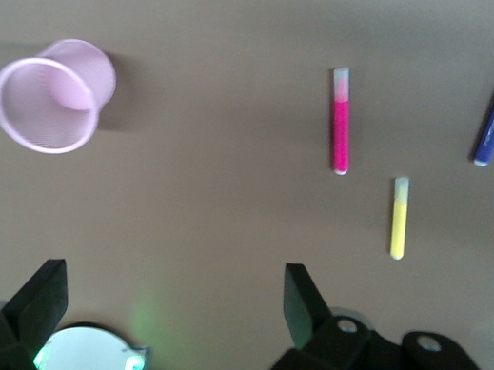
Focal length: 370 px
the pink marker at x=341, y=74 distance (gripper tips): 32.0 cm
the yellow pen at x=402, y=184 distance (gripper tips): 40.4 cm
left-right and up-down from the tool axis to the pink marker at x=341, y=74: right: 16.5 cm, then up: 11.8 cm
